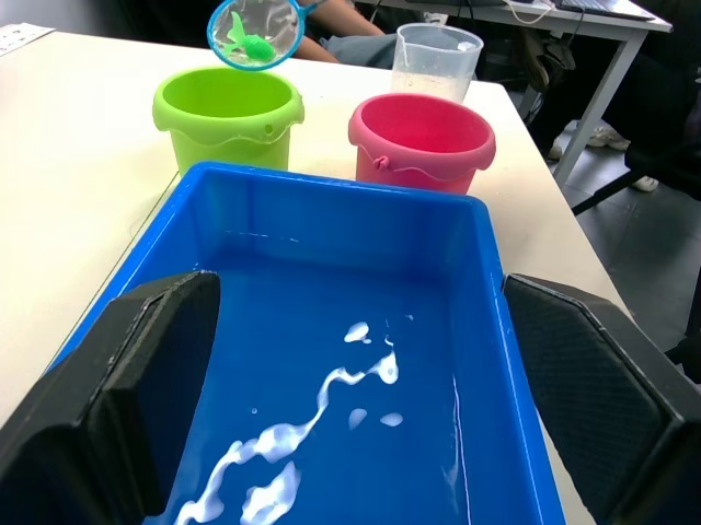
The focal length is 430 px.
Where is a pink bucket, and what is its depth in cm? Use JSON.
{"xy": [390, 128], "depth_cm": 36.8}
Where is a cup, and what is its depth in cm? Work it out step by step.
Pixel: (436, 57)
Edge pixels: (395, 54), (475, 68)
Apparent size = √((475 − 395)² + (68 − 54)²) = 81 px
Physical size ≈ 8.5 cm
Depth = focal length × physical size ÷ apparent size = 430 × 8.5 ÷ 81 = 45.1 cm
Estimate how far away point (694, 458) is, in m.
0.056
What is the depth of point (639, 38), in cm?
101.4
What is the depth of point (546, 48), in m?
1.039
